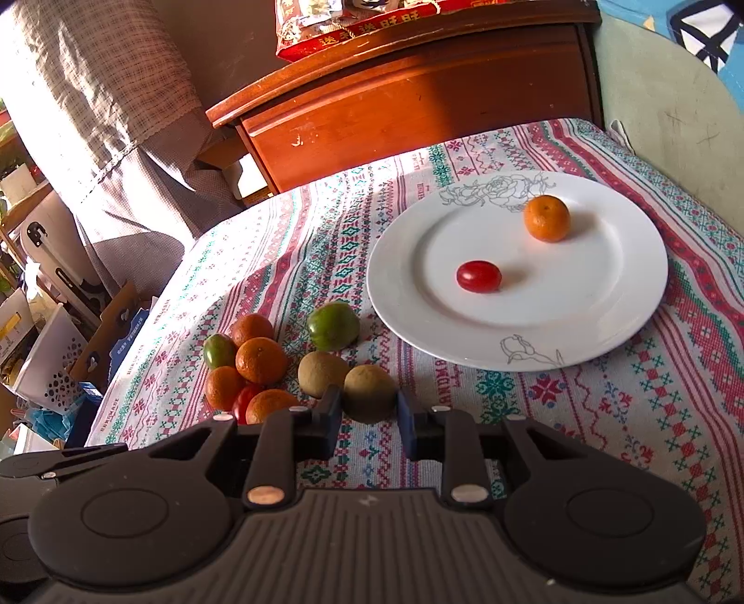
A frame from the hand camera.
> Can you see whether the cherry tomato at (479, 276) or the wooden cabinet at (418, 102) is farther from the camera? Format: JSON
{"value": "wooden cabinet"}
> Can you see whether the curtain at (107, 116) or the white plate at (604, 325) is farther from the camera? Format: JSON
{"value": "curtain"}
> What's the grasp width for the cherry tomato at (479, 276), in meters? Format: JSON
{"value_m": 0.019}
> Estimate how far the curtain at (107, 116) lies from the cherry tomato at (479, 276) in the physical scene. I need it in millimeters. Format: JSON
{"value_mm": 642}
